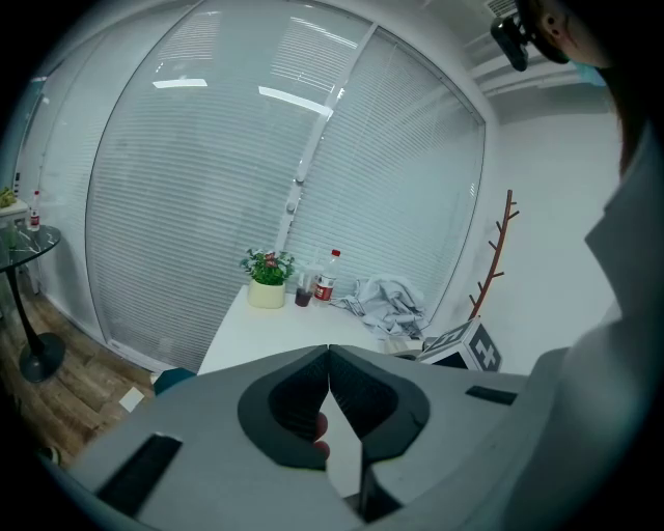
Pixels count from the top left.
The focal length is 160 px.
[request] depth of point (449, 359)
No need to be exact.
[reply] 113 mm
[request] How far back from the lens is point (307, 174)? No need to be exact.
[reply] 532 mm
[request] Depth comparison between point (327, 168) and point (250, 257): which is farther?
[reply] Point (327, 168)
